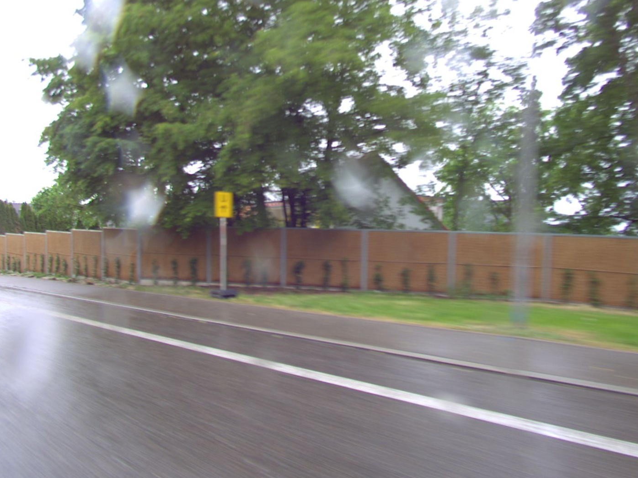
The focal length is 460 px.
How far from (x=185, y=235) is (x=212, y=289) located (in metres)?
1.91

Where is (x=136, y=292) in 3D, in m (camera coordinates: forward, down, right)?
(13.16, 1.51, -5.32)

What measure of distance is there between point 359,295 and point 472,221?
24504 millimetres

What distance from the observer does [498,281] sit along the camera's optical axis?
1289cm

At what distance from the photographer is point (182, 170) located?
12.6m

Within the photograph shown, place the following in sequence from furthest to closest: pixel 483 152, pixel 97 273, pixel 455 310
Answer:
pixel 483 152 → pixel 97 273 → pixel 455 310

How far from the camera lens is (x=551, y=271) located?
12.6 m

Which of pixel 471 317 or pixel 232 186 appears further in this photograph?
pixel 232 186

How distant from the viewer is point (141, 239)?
15011 mm

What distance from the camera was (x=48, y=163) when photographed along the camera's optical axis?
111ft

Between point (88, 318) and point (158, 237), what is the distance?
16.9 feet

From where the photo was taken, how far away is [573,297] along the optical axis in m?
12.3

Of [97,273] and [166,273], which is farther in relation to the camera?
[97,273]

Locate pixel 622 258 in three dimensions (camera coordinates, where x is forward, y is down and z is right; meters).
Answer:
(11.78, 0.49, 7.68)

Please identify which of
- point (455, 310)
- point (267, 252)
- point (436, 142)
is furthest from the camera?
point (267, 252)

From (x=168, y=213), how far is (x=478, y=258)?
9.60 m

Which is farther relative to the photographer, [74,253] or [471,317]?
[74,253]

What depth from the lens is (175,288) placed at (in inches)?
560

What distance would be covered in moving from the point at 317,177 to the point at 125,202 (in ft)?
22.4

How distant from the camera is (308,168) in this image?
42.5 ft

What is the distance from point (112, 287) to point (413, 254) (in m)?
9.47

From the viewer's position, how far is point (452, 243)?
515 inches

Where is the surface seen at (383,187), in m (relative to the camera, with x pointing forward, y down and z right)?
(24.07, -2.65, 3.39)
